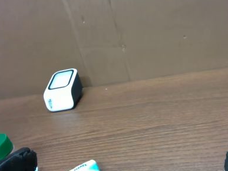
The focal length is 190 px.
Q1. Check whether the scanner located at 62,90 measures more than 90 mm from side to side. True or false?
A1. true

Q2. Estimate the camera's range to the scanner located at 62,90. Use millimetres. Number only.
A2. 552

